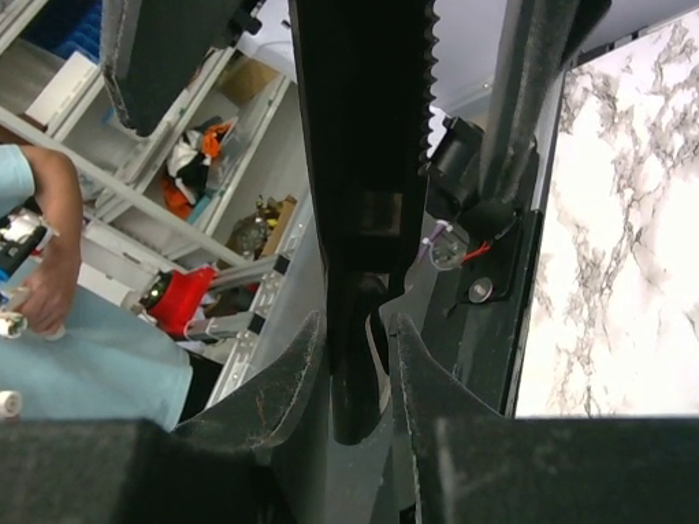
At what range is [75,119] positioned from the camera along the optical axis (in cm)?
193.6

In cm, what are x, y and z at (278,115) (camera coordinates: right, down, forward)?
(-33.8, -70.0, 258.3)

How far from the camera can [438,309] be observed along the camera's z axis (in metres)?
0.60

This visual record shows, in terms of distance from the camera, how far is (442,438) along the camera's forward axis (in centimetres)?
3.4

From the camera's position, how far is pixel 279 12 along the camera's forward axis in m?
0.46

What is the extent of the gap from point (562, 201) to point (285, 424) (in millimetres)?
536

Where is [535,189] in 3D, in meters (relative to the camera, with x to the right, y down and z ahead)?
(0.210, -0.082, 0.592)

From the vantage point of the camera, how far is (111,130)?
2211 mm

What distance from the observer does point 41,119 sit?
1937 millimetres

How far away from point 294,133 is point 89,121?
89.7 centimetres

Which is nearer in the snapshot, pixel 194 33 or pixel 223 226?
pixel 194 33

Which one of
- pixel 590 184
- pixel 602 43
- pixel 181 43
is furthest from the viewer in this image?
pixel 602 43

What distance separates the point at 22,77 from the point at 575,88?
6.821ft

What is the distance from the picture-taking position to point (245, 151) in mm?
2323

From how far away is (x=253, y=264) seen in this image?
40.71 inches

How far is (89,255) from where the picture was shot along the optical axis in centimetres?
110.0

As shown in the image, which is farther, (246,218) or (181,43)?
(246,218)

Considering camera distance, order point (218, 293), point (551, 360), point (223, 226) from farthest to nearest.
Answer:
point (223, 226)
point (218, 293)
point (551, 360)

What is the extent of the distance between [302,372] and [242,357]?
83.8 centimetres

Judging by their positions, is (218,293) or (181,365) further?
(218,293)

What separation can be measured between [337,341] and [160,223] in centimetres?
219.8

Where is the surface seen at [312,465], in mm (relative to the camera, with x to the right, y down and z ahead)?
(-6, 33, 88)

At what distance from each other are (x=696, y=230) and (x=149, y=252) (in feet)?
7.05
